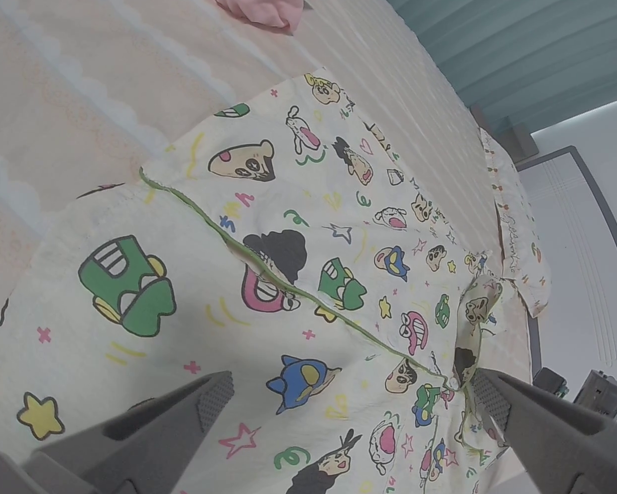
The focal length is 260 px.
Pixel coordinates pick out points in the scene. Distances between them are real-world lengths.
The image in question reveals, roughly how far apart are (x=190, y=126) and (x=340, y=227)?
0.145 m

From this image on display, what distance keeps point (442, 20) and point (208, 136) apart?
150.1cm

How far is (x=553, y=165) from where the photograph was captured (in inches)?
36.99

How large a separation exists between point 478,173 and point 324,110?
0.690 meters

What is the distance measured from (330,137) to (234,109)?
0.332ft

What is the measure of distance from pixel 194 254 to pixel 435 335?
0.271 meters

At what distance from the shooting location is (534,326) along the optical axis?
0.712 metres

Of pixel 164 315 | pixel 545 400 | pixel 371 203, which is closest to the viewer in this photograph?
pixel 545 400

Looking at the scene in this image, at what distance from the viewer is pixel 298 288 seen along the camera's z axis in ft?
0.585

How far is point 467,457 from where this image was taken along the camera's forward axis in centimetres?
24.0

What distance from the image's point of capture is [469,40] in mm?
960

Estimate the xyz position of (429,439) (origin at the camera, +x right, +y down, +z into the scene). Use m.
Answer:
(0.122, 0.209, 0.217)

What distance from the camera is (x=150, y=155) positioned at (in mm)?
145

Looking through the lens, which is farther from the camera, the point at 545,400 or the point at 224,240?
the point at 224,240

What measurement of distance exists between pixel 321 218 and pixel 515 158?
1.561 m

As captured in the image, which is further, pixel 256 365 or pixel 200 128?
pixel 200 128

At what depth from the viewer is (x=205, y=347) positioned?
0.416 ft

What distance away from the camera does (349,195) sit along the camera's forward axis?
249mm

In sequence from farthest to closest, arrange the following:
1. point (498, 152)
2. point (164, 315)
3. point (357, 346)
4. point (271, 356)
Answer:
point (498, 152), point (357, 346), point (271, 356), point (164, 315)

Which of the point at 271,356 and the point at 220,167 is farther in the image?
the point at 220,167

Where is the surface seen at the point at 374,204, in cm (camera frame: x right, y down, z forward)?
(7.1, -4.6, 27.3)

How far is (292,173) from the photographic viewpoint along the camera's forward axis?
208 millimetres

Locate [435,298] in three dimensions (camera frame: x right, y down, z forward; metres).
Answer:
(0.157, 0.066, 0.294)
